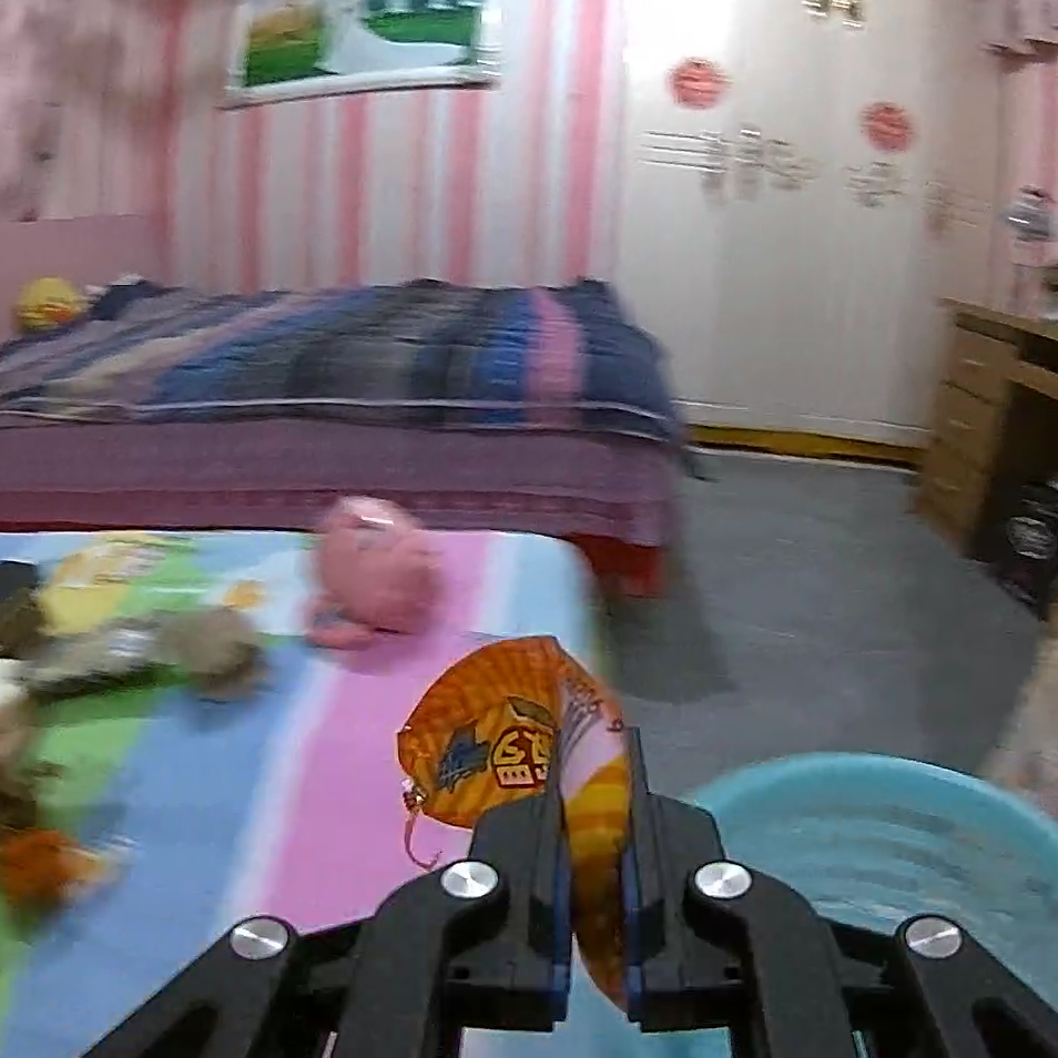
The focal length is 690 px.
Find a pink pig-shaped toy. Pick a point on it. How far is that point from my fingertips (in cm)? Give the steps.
Where the fingertips would meet: at (596, 757), depth ≈ 12.9 cm
Pink pig-shaped toy: at (375, 555), depth ≈ 41.6 cm
Ahead = object depth - fingertip depth = 41.6 - 12.9 = 28.7 cm
Right of the fingertips ≈ -13.6 cm
Down from the fingertips ≈ -4.5 cm
Distance = √(ahead² + right² + down²) = √(28.7² + (-13.6)² + (-4.5)²) = 32.1 cm
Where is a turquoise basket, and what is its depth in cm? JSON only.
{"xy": [880, 840], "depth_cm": 34.0}
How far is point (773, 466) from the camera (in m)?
2.459
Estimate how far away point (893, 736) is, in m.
1.128
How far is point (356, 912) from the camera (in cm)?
25.2
